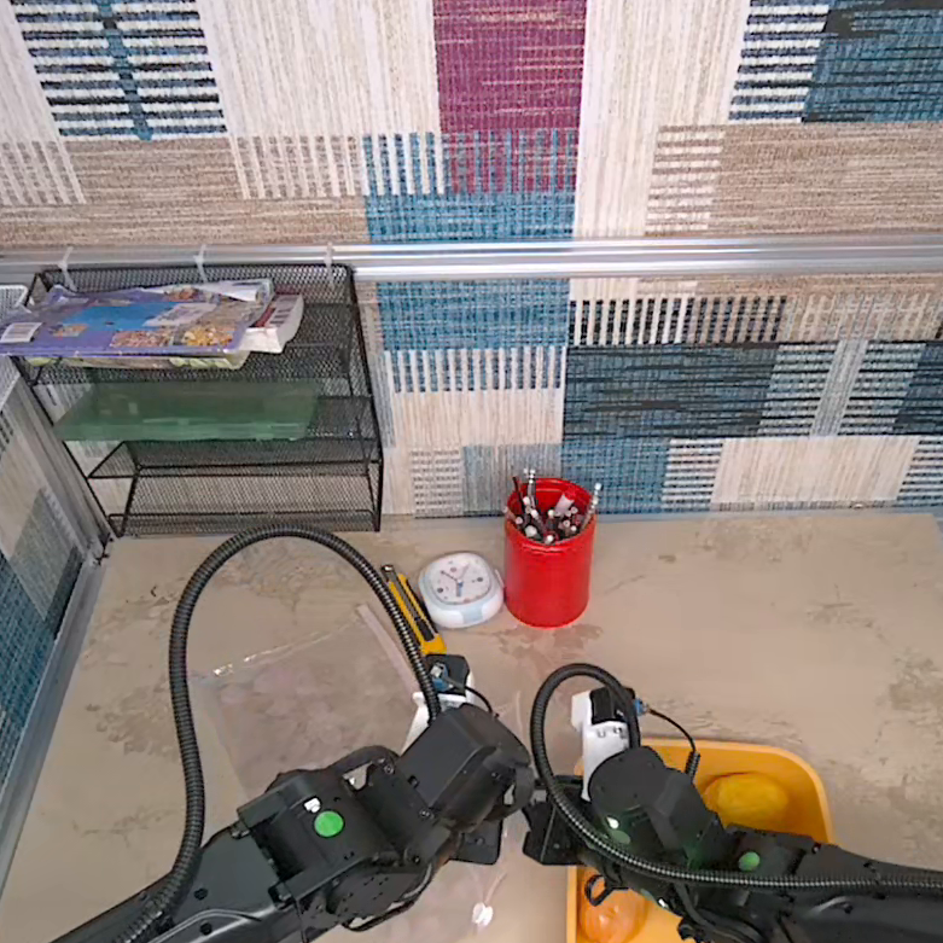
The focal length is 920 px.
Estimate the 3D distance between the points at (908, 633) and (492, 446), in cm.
56.8
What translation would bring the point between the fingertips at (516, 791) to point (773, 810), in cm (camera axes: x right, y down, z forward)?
25.7, 3.7, 9.1
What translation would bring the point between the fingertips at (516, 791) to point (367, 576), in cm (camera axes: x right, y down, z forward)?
-10.4, -18.5, -19.9
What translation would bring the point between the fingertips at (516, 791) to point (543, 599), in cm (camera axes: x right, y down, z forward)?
3.9, -17.5, 29.2
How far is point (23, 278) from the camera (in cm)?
92.9
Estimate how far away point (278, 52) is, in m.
0.807
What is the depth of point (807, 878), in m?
0.588
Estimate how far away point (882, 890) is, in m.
0.549
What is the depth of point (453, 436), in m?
1.162
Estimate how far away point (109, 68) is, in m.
0.816
